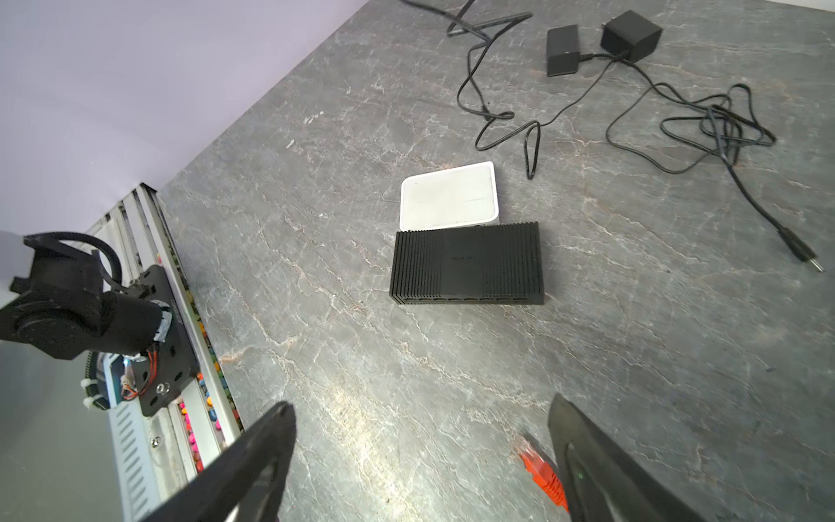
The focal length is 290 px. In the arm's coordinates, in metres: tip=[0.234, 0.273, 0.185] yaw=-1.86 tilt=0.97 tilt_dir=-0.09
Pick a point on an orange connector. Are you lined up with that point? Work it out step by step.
Orange connector: pixel (540, 470)
Where the gripper would land if lowered straight down: (477, 413)
Error right in the image ≈ 0.042 m
Error up in the image ≈ -0.033 m
Image right, in the arm's axes = (cos(yaw), sin(yaw)) = (cos(-1.86), sin(-1.86)) = (-0.285, -0.958)
Image up, in the arm's axes = (-sin(yaw), cos(yaw)) = (0.958, -0.285)
Move = error right * image right + error up * image up = 0.042 * (-0.285, -0.958) + (-0.033) * (0.958, -0.285) = (-0.044, -0.031) m
New position = tip + move = (0.234, 0.273) + (-0.044, -0.031) = (0.190, 0.242) m
Length of the move = sqrt((-0.044)^2 + (-0.031)^2) = 0.054 m
Lined up (within 0.02 m)? 0.054 >= 0.02, so no
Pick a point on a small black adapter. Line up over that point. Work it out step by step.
Small black adapter: pixel (630, 33)
Where the gripper would land if lowered straight down: (477, 413)
Error right in the image ≈ 0.205 m
Error up in the image ≈ 0.352 m
Image right, in the arm's axes = (cos(yaw), sin(yaw)) = (cos(-1.86), sin(-1.86)) = (-0.285, -0.958)
Image up, in the arm's axes = (-sin(yaw), cos(yaw)) = (0.958, -0.285)
Move = error right * image right + error up * image up = 0.205 * (-0.285, -0.958) + 0.352 * (0.958, -0.285) = (0.279, -0.297) m
New position = tip + move = (0.234, 0.273) + (0.279, -0.297) = (0.513, -0.024) m
Length of the move = sqrt(0.279^2 + (-0.297)^2) = 0.407 m
Lined up to begin with (within 0.02 m)? 0.407 >= 0.02, so no
